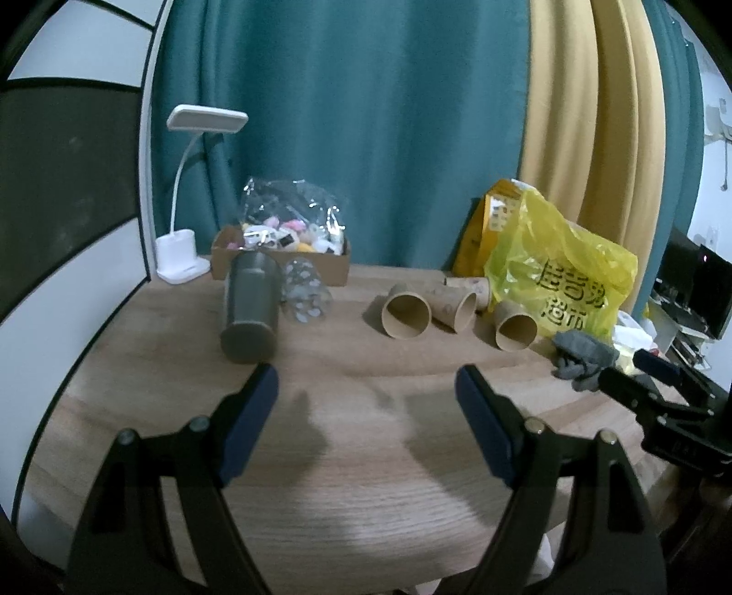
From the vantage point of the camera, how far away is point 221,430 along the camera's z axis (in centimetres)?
6.9

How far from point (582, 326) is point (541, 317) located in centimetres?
9.2

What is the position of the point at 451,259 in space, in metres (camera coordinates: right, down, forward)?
(0.213, -0.091, 0.656)

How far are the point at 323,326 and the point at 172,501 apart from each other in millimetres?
309

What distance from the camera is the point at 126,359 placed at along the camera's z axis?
0.862 feet

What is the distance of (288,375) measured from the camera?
1.021 feet

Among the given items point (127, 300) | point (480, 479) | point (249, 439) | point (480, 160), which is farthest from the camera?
point (480, 160)

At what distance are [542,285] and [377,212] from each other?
0.381 meters

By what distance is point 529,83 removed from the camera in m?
0.448

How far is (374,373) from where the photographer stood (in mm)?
338

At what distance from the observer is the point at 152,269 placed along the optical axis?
0.436 m

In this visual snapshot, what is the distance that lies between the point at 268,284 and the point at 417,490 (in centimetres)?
29.0

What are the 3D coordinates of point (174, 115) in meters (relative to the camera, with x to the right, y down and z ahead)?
(-0.265, -0.255, 0.265)

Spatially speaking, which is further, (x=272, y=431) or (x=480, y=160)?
(x=480, y=160)

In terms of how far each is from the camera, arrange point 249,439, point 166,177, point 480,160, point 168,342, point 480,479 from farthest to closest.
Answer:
point 480,160 > point 166,177 > point 168,342 > point 480,479 > point 249,439

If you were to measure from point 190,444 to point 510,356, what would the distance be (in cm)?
44.0

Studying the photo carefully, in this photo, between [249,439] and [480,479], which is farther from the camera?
[480,479]

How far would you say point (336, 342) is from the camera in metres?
0.379

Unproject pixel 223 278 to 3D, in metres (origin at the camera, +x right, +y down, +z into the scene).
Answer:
(-0.257, -0.034, 0.473)

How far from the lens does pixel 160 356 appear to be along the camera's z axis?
0.286m

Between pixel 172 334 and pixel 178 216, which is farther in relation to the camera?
pixel 178 216

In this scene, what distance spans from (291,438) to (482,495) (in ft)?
0.630

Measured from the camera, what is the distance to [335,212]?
54.2 centimetres
